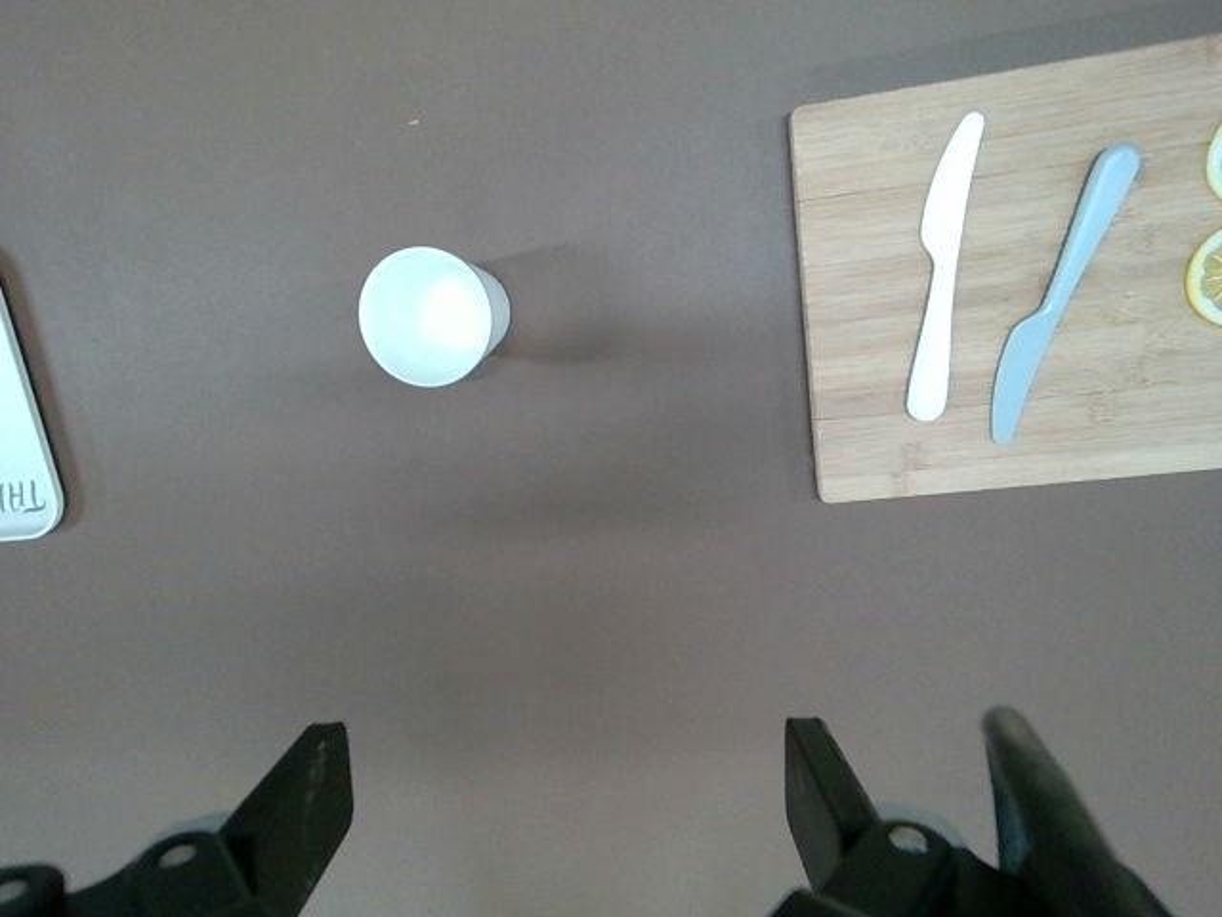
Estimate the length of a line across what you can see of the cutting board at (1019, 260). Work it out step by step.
Real span ≈ 23.5 cm
Edges: (1003, 73), (1038, 482)
Span in pixels = √((1038 - 1003)² + (482 - 73)²) = 410 px
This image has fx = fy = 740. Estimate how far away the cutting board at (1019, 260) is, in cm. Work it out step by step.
Depth = focal length × real span / span in pixels = 740 × 23.5 / 410 = 42.4 cm
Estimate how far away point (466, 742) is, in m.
0.562
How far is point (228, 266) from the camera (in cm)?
49.5
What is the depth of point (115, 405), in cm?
53.1
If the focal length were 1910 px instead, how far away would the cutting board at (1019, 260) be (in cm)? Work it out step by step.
Depth = focal length × real span / span in pixels = 1910 × 23.5 / 410 = 109.5 cm
